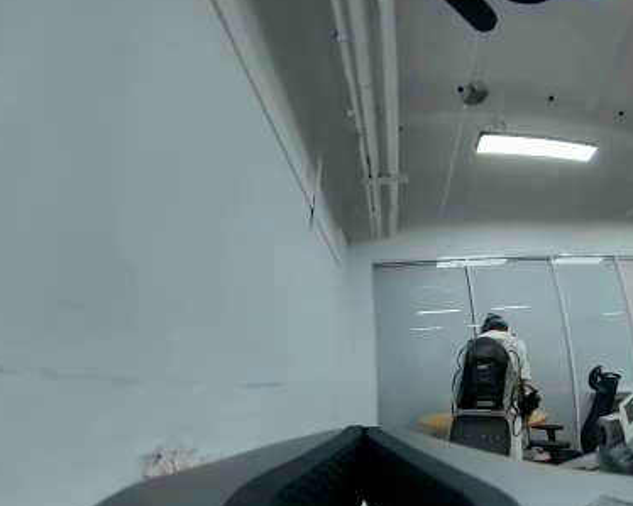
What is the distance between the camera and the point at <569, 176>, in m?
About 2.51 metres.
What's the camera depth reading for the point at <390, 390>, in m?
The camera is 2.11 metres from the point at <390, 390>.
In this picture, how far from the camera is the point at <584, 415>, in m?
Roughly 1.40 metres.
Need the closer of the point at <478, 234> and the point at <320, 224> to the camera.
The point at <320, 224> sits closer.
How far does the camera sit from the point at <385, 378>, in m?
About 2.17 metres from the camera.
